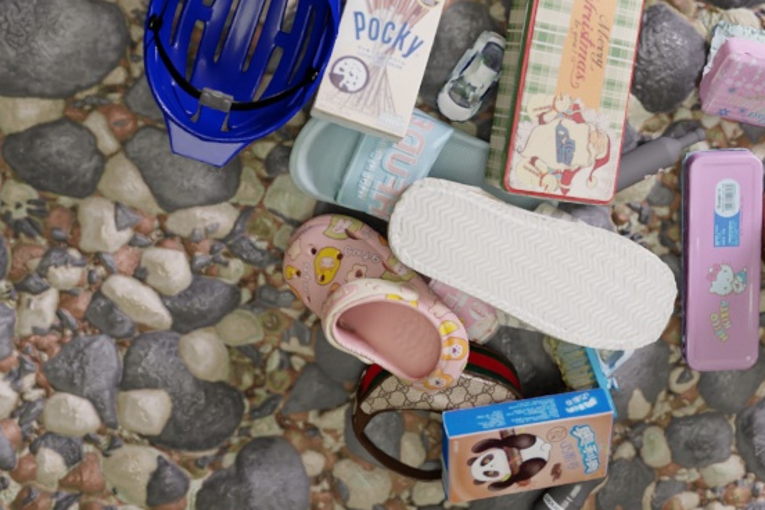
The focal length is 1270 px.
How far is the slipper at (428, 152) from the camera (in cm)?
112.4
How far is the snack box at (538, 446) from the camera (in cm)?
114.6
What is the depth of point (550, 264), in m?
1.084
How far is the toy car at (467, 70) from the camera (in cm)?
114.3
